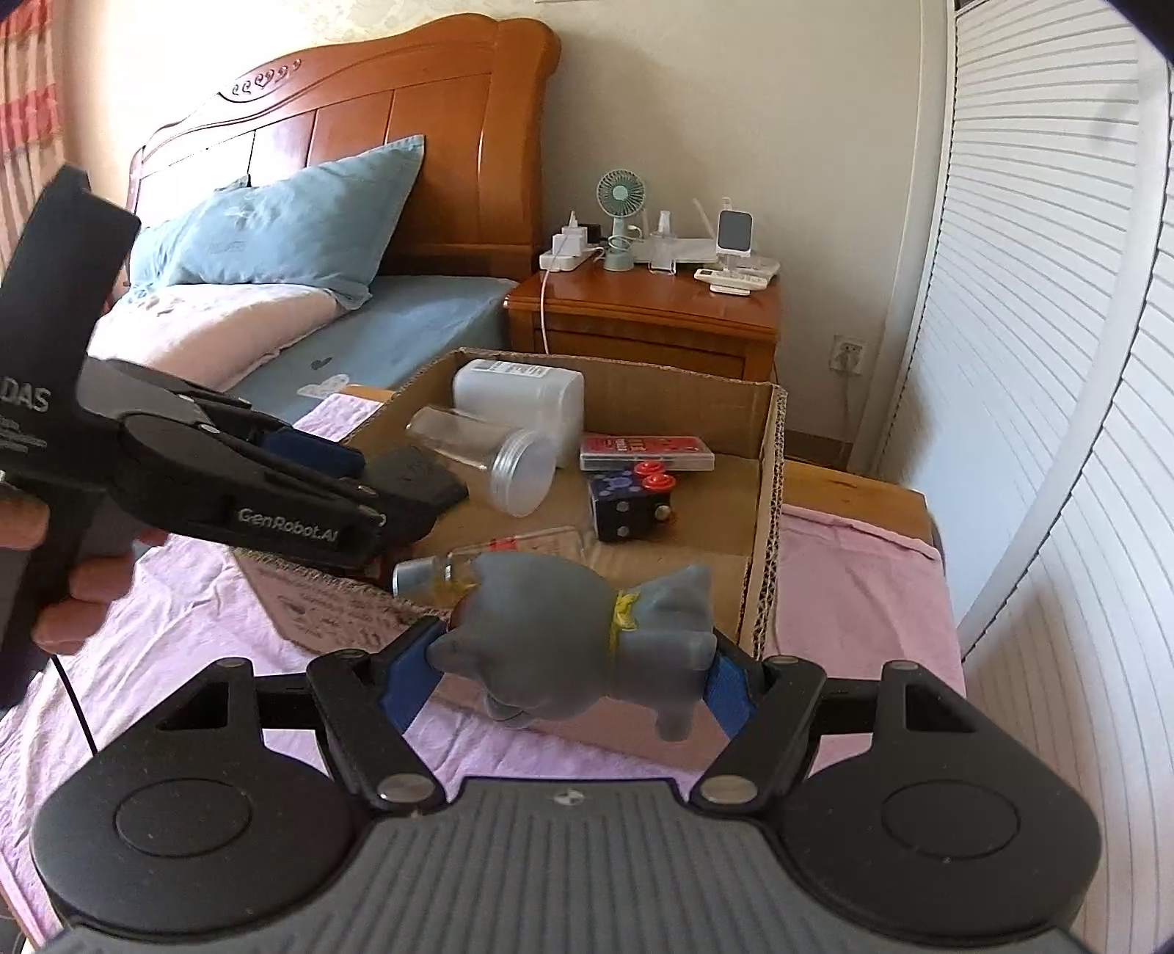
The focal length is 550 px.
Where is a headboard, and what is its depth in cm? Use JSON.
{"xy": [462, 81], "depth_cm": 88.5}
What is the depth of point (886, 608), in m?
0.284
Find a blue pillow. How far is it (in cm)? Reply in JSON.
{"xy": [320, 227], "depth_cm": 89.3}
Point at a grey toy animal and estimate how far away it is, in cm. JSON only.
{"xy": [552, 641], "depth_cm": 12.2}
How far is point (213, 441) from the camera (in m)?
0.139
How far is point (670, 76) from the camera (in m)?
0.878
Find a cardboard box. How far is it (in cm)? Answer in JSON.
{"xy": [723, 528], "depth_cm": 32.5}
